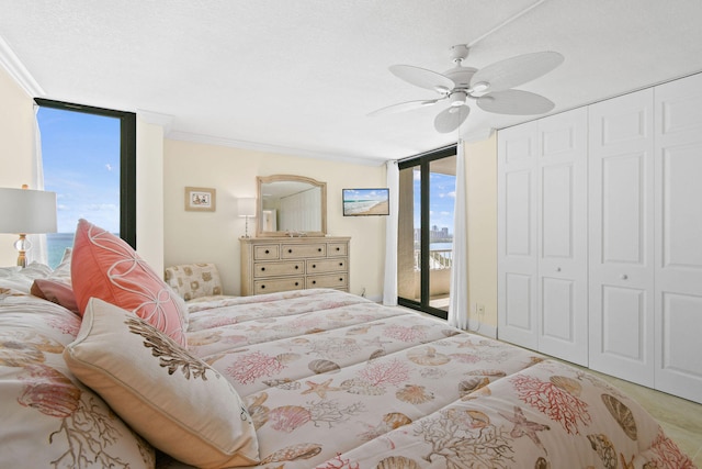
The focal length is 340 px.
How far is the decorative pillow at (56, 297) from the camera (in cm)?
124.3
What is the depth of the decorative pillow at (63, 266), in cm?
166.5
